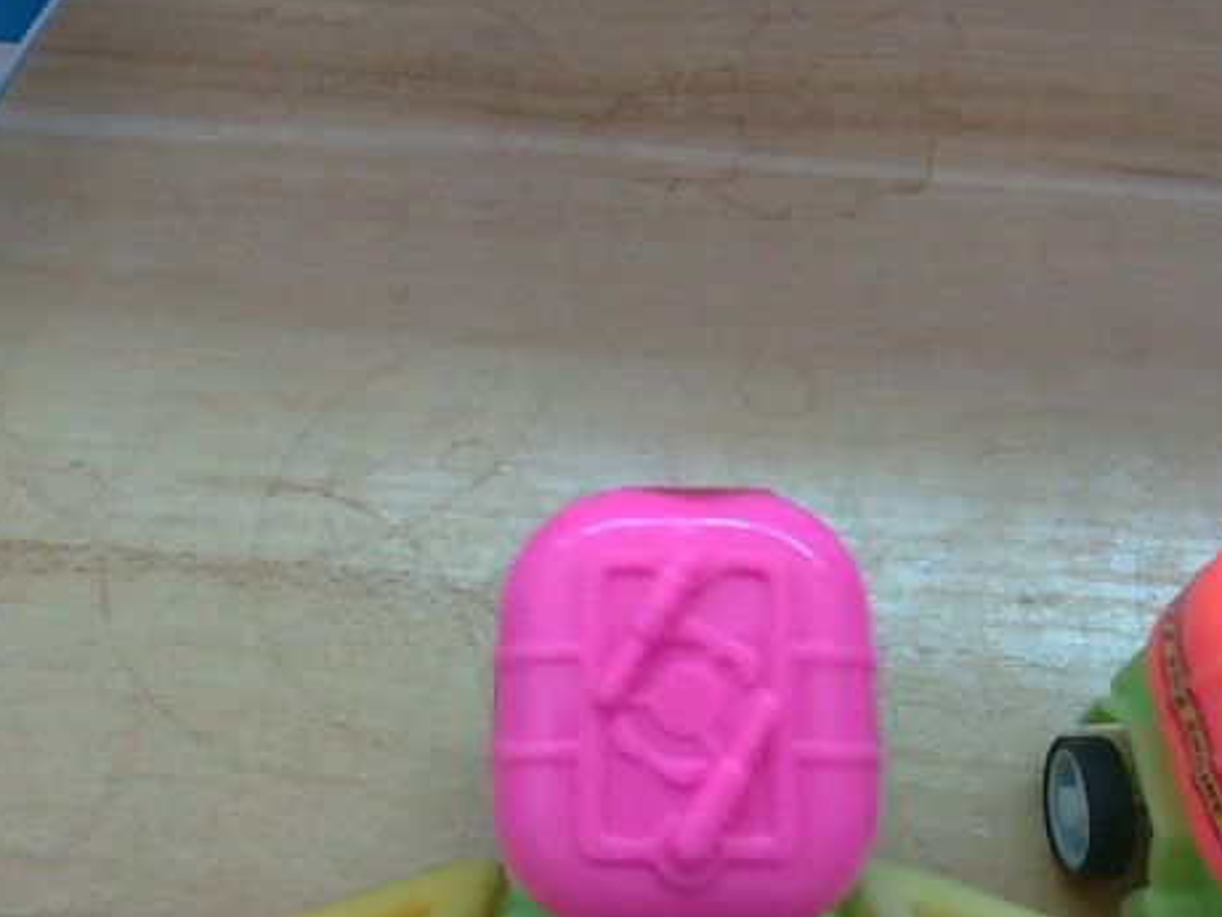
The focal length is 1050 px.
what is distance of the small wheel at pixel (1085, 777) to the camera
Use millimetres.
94

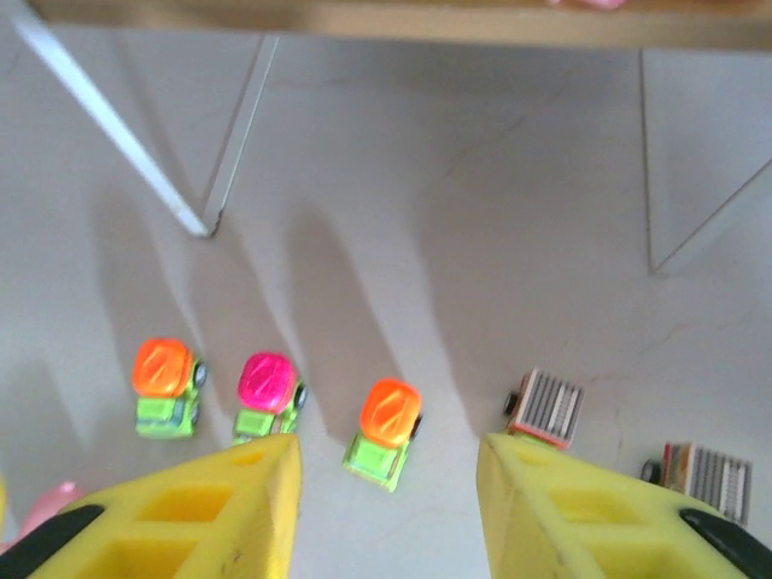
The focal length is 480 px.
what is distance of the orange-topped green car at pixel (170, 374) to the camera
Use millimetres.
240

